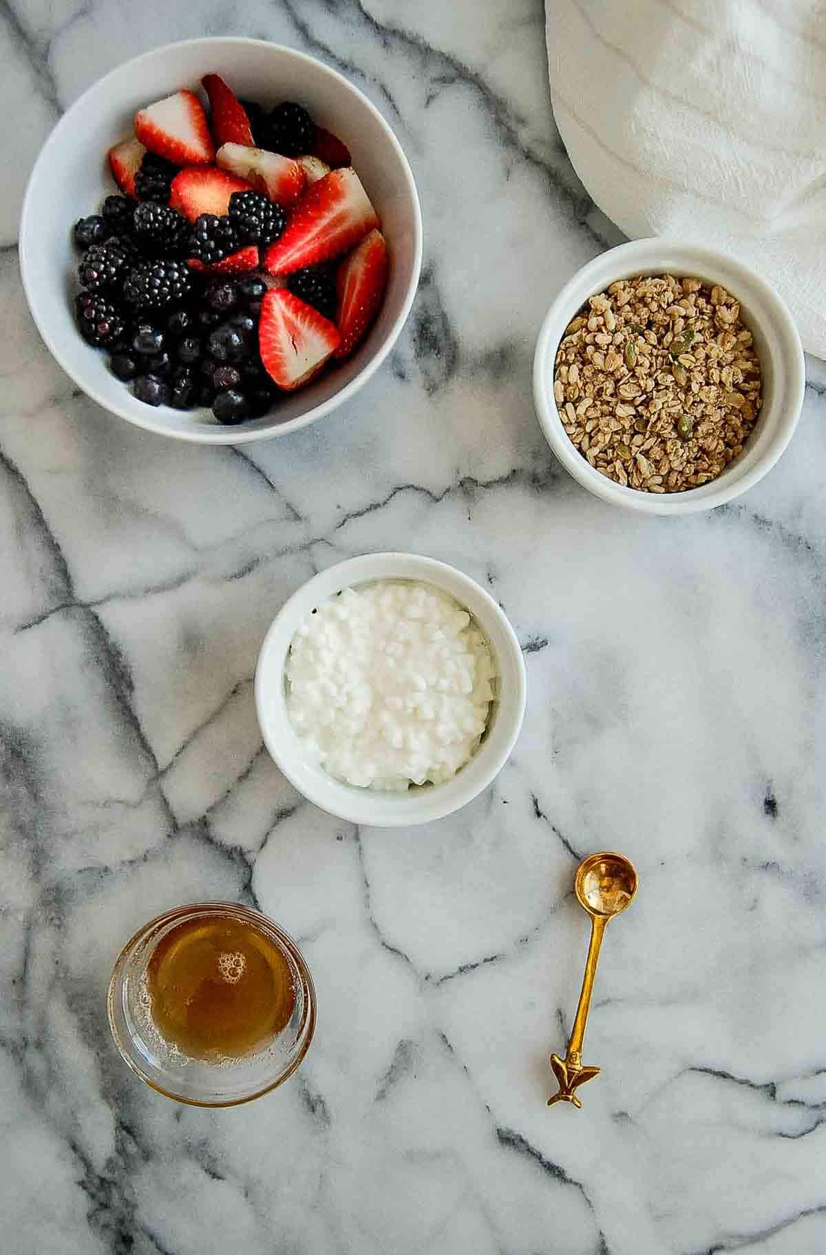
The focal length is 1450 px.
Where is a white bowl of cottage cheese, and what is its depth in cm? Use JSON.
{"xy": [392, 689], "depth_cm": 53.1}
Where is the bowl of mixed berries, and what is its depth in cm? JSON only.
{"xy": [219, 239], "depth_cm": 50.6}
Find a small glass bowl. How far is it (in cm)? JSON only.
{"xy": [199, 1071], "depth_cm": 55.5}
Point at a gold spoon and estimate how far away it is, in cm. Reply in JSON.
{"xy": [601, 902], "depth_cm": 56.9}
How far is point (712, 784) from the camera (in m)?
0.578
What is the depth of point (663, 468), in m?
0.540
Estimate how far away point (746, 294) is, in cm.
53.8
